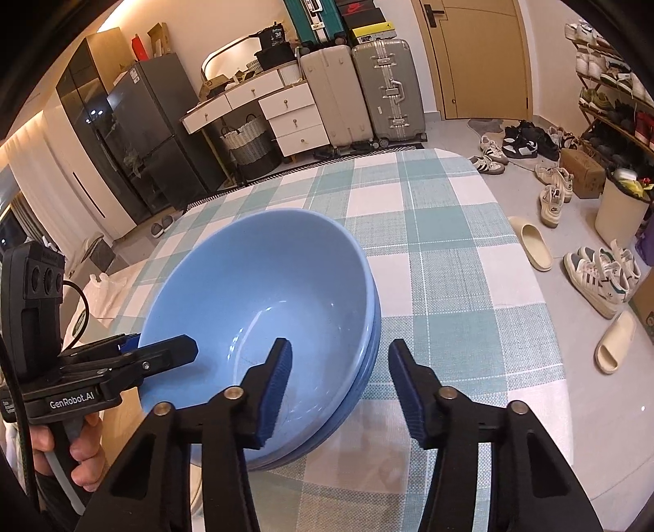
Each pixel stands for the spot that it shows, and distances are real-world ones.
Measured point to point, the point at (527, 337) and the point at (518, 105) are 272.4 centimetres apart.
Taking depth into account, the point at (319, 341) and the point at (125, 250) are 339.4 centimetres apart.
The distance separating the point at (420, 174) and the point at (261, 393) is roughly 40.8 centimetres.
